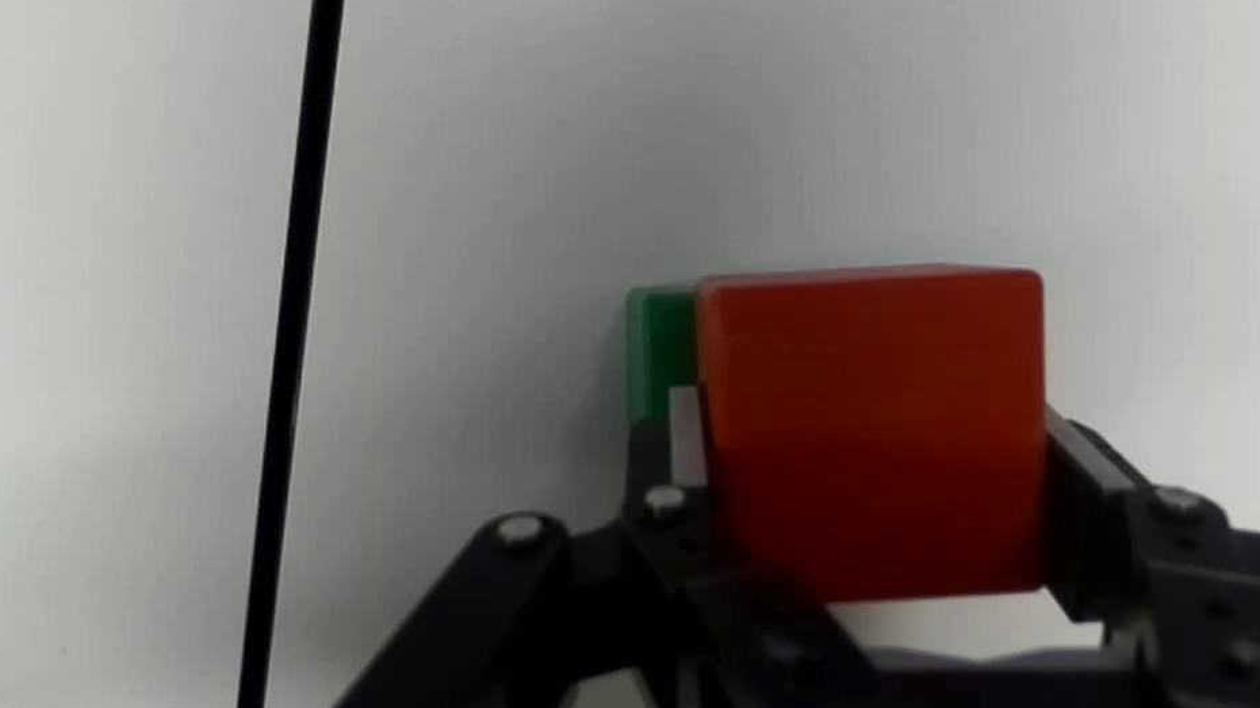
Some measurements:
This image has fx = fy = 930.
In reality, the red block at x=877, y=387 is 53 millimetres wide.
In camera coordinates, the green block at x=659, y=347 has a depth of 196 millimetres.
